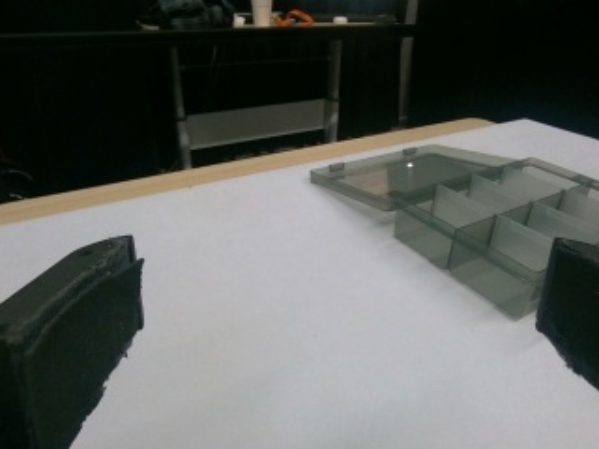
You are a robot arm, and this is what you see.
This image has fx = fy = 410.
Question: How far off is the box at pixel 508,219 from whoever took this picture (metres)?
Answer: Looks like 0.314 m.

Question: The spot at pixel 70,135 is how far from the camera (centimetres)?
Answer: The depth is 119.9 cm.

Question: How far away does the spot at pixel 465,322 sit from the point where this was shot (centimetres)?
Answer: I'd estimate 28.0 cm.

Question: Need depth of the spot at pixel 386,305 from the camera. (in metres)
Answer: 0.295 m or so.

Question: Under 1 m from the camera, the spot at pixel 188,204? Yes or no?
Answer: Yes.

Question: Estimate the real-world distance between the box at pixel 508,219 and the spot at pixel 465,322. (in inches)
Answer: About 3.6 in apart.

